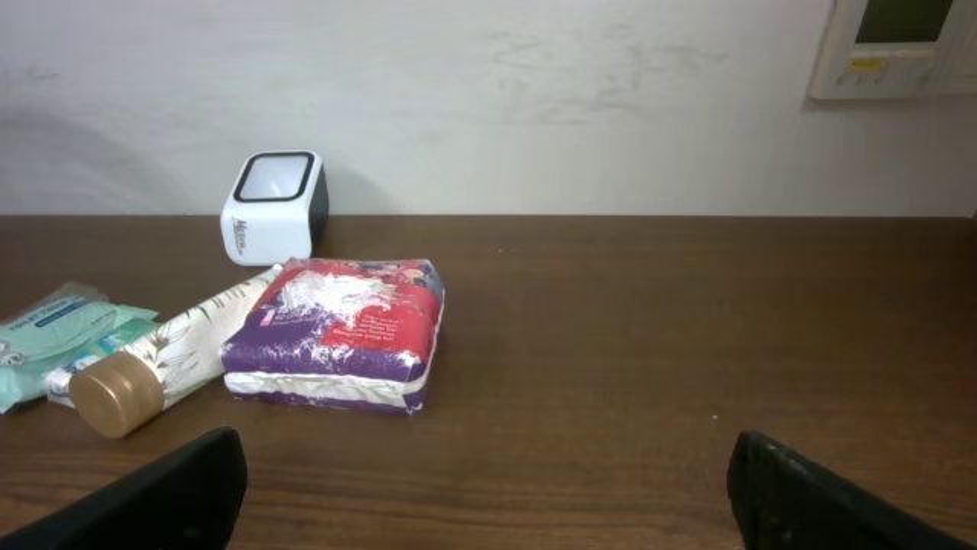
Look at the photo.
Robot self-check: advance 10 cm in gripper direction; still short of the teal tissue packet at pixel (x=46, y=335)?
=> Yes.
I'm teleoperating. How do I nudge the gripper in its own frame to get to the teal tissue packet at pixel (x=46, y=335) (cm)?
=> 30.6 cm left, 11.0 cm down and 21.9 cm forward.
